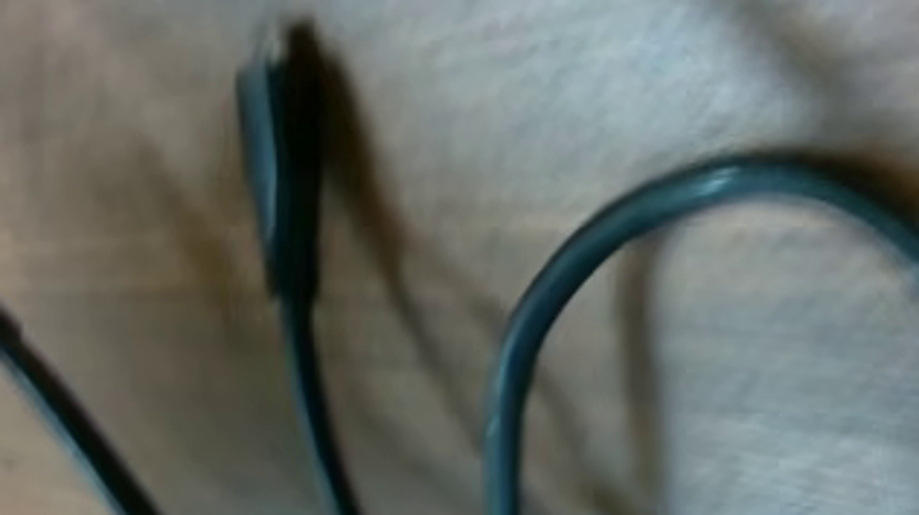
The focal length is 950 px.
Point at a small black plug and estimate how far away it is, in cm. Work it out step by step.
Position in the image: (283, 77)
Edge pixels: (280, 36), (280, 295)
Size in the image = 295 − 36 = 259 px
Physical size ≈ 4.5 cm
Distance from the camera = focal length × physical size / size in the image = 950 × 4.5 / 259 = 16.5 cm
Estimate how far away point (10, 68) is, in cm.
23.5
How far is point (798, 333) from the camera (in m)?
0.111
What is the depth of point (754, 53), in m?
0.100
